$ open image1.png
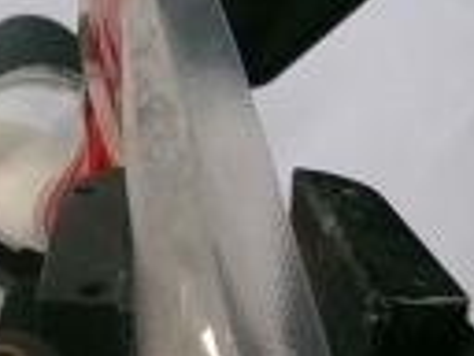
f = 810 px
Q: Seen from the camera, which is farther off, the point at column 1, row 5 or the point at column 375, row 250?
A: The point at column 1, row 5.
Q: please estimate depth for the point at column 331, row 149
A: 381 mm.
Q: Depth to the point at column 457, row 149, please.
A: 422 mm.
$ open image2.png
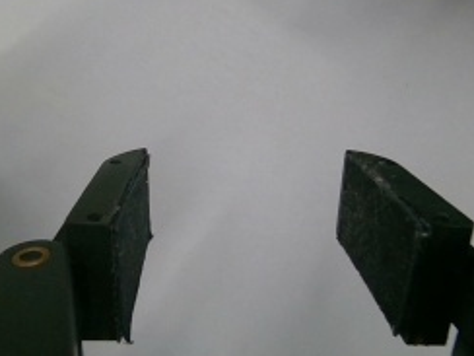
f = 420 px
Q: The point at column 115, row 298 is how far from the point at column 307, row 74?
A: 187 mm.
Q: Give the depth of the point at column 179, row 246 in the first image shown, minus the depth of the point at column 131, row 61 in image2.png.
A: -122 mm.
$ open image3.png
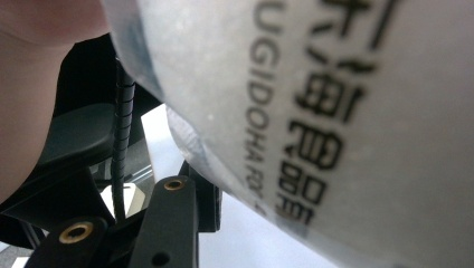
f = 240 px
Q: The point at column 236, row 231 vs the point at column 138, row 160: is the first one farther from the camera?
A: No.
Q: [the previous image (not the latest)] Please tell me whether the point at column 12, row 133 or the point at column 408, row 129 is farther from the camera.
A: The point at column 408, row 129.
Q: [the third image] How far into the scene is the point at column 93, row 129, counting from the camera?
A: 244 mm.
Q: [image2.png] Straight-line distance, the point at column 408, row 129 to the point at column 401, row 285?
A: 173 mm.
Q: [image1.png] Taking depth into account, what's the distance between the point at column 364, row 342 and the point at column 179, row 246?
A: 22 mm.
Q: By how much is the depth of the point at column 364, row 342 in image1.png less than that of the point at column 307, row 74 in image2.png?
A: 152 mm.
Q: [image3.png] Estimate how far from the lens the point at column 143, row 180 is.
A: 1218 mm.
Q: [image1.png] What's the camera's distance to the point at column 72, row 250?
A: 87 mm.
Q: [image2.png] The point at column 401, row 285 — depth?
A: 81 mm.
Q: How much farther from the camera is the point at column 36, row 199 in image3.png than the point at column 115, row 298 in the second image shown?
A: 172 mm.
